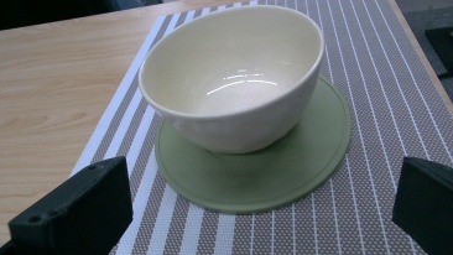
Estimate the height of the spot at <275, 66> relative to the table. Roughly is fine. 30 millimetres
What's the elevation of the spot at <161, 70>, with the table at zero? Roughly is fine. 59 millimetres
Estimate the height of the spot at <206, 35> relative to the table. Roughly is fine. 59 millimetres
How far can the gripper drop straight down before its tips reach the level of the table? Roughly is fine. 73 millimetres
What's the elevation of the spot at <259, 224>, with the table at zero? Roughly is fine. 0 millimetres
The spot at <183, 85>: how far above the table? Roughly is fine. 39 millimetres
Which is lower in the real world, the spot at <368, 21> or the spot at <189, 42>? the spot at <368, 21>
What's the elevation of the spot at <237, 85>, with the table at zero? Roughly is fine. 19 millimetres
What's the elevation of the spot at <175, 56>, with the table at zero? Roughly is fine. 58 millimetres
